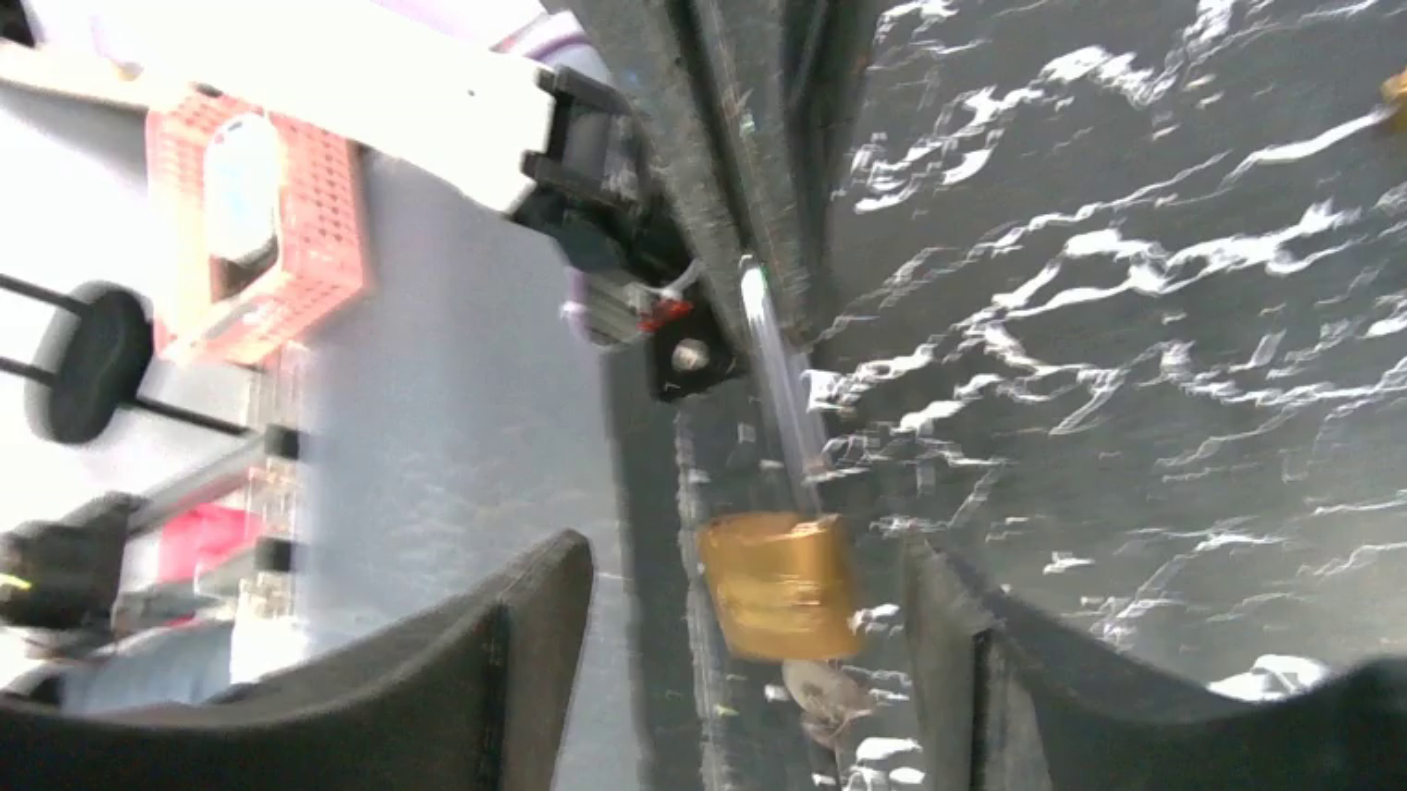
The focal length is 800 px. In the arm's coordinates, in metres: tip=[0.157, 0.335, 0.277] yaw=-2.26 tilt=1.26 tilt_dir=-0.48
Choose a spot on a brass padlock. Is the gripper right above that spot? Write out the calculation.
Brass padlock: pixel (775, 553)
Where the gripper would land: (743, 546)
Gap right in the picture: about 0.007 m
Gap up in the picture: about -0.002 m
Picture right, in the arm's axes = (cos(yaw), sin(yaw)) = (cos(-2.26), sin(-2.26)) = (-0.636, -0.772)
Picture up, in the arm's axes = (-sin(yaw), cos(yaw)) = (0.772, -0.636)
Move = gap right * picture right + gap up * picture up = 0.007 * (-0.636, -0.772) + (-0.002) * (0.772, -0.636) = (-0.006, -0.004) m
Target = tip + move = (0.157, 0.335) + (-0.006, -0.004) = (0.151, 0.331) m
Distance to move = sqrt((-0.006)^2 + (-0.004)^2) = 0.007 m
Lined up (within 0.02 m)? 0.007 < 0.02, so yes
